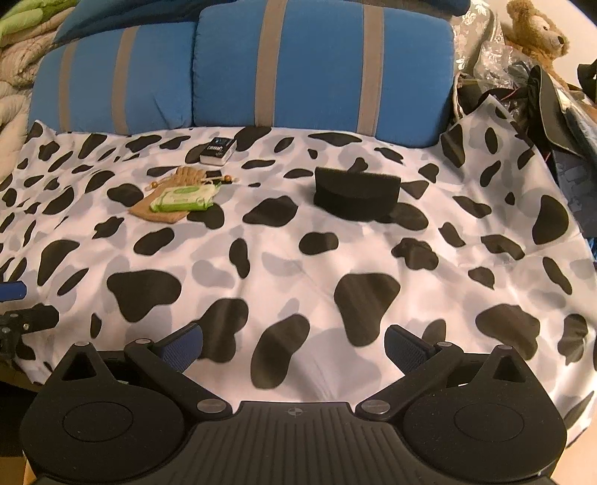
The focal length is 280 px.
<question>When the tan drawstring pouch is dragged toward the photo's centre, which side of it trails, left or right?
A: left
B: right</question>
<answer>A: left</answer>
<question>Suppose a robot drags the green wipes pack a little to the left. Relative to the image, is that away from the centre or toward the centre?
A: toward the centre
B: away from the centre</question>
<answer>B: away from the centre</answer>
